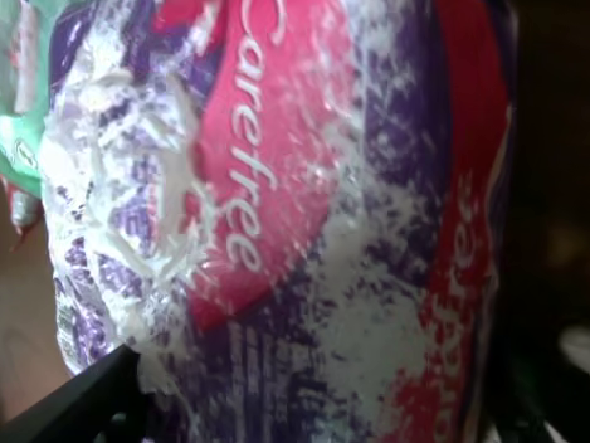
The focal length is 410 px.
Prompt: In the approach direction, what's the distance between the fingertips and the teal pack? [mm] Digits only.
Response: 91

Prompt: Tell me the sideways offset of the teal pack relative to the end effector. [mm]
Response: left by 102

